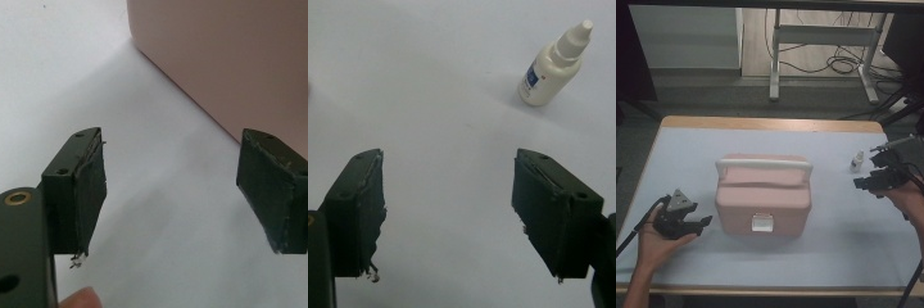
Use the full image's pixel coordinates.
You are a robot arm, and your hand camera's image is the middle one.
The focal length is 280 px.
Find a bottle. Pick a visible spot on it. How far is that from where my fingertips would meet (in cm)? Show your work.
Where the fingertips would meet: pixel (446, 169), depth ≈ 11.2 cm
Bottle: pixel (554, 63), depth ≈ 19.5 cm
Forward = object depth - fingertip depth = 19.5 - 11.2 = 8.3 cm
Right of the fingertips ≈ 8.2 cm
Down from the fingertips ≈ -7.0 cm
Straight-line distance = sqrt(forward^2 + right^2 + down^2) = sqrt(8.3^2 + 8.2^2 + (-7.0)^2) = 13.6 cm
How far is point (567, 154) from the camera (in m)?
0.234
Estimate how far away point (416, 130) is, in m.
0.240
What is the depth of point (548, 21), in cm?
26.8
